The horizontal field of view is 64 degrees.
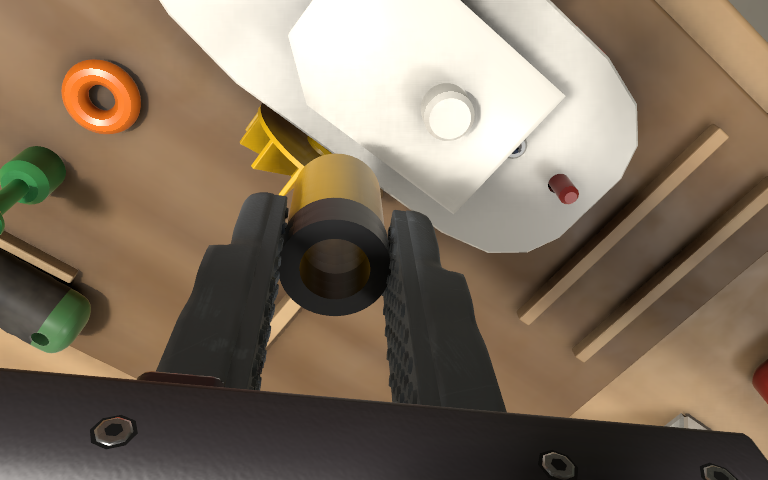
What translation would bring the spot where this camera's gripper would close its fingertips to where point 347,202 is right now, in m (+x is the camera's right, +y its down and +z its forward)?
(0.004, -0.008, -0.013)

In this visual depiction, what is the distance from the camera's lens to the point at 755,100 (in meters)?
0.315

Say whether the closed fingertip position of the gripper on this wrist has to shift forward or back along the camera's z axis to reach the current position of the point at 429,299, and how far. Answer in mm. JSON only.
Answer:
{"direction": "back", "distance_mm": 40}

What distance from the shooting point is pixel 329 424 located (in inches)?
2.86

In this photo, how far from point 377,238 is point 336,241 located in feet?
0.117

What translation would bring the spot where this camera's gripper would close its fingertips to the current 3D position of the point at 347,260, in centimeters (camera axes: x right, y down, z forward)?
(0.3, 0.7, 0.4)

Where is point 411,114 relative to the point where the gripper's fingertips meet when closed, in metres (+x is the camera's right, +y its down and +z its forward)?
(0.022, -0.040, 0.039)

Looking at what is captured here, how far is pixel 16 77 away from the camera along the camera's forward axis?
0.912 feet

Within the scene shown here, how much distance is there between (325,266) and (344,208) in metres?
0.024

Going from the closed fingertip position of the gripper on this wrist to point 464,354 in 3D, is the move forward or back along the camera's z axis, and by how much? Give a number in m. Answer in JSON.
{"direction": "back", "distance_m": 0.054}

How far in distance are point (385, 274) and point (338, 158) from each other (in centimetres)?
4.4

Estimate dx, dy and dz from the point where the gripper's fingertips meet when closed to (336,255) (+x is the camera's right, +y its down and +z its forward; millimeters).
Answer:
(-1, 6, 8)

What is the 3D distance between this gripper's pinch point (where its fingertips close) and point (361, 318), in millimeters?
193

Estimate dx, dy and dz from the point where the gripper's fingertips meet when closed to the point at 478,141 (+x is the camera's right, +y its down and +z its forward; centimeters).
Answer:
(4.5, -3.2, 4.5)

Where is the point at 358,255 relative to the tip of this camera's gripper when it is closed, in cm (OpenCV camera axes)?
(0.6, 0.5, 0.3)

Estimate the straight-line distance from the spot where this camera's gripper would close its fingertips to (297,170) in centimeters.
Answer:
7.8

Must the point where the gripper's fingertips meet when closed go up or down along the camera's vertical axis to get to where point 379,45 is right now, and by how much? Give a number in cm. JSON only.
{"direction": "up", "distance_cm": 5.9}

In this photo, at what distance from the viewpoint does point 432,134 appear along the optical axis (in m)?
0.195

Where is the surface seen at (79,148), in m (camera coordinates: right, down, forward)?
(-0.146, -0.044, 0.295)

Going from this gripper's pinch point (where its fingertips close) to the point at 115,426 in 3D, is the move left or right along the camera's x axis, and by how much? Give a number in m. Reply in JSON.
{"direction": "left", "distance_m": 0.016}
